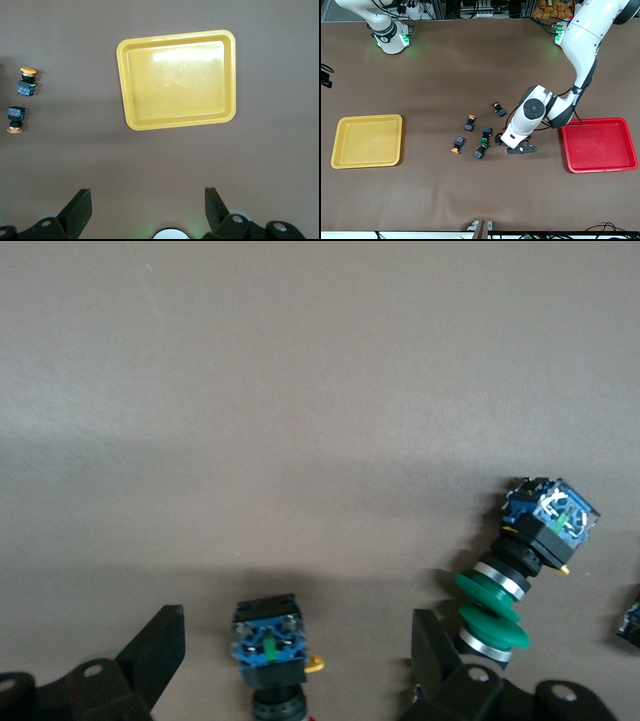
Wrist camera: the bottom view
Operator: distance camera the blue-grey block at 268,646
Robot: 19.0 cm
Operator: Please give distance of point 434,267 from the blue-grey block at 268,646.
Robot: 21.8 cm
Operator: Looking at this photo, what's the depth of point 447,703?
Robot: 8.8 cm
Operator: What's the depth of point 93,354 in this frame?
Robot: 19.3 cm
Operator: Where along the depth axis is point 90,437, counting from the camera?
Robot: 19.7 cm
